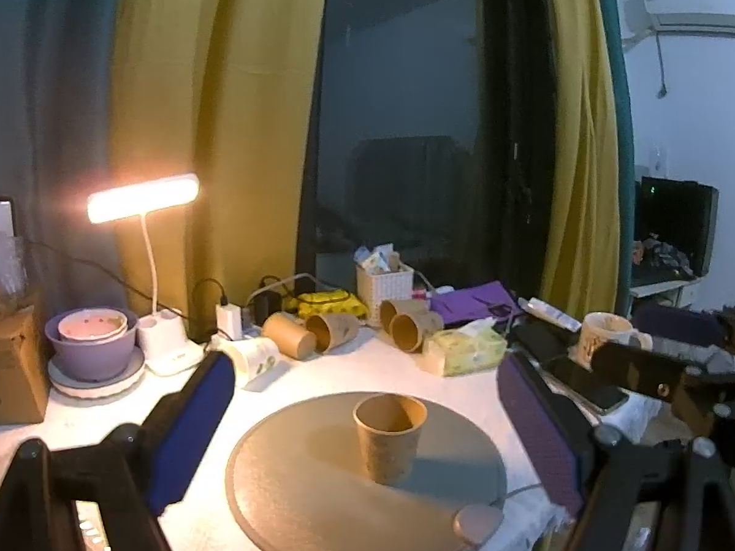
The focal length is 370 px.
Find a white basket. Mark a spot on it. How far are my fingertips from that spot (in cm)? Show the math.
Where the fingertips would meet: at (360, 355), depth ≈ 13.1 cm
White basket: at (380, 288), depth ≈ 77.0 cm
Ahead = object depth - fingertip depth = 77.0 - 13.1 = 63.9 cm
Right of the fingertips ≈ 4.1 cm
Down from the fingertips ≈ 2.8 cm
Distance = √(ahead² + right² + down²) = √(63.9² + 4.1² + 2.8²) = 64.1 cm
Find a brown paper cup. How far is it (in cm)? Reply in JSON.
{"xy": [387, 421], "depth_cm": 38.8}
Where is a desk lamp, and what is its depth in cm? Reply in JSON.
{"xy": [169, 352], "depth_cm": 57.4}
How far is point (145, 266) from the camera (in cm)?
55.4
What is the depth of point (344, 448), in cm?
41.0
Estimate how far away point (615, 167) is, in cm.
107.3
